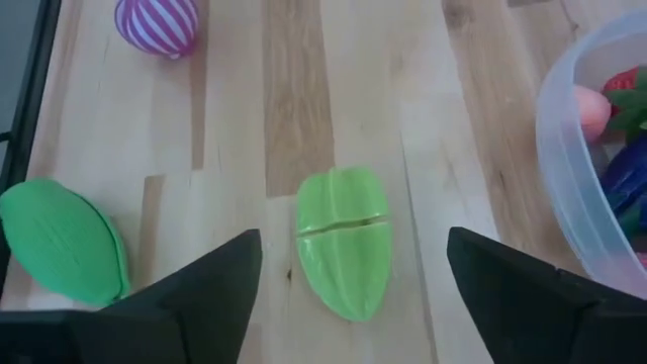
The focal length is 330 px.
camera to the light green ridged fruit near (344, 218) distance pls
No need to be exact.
It's roughly 6 in from the lens.
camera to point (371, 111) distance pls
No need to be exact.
It's roughly 9 in from the lens.
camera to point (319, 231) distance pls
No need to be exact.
It's roughly 7 in from the lens.
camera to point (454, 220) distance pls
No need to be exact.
It's roughly 7 in from the lens.
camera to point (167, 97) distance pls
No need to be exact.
It's roughly 10 in from the lens.
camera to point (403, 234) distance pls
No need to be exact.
It's roughly 8 in from the lens.
